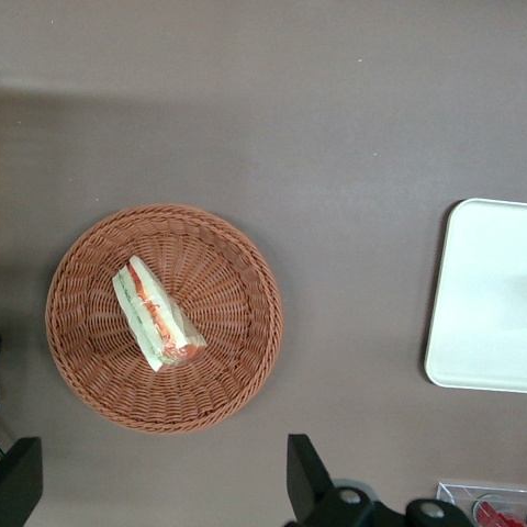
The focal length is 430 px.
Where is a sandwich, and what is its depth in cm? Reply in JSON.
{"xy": [155, 316], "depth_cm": 48.7}
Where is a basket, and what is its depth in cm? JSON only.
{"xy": [234, 374], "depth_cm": 57.3}
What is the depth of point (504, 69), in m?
0.554
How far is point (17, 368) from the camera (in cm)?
59.1
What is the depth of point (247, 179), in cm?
56.5
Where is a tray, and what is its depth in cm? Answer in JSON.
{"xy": [497, 318], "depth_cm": 60.0}
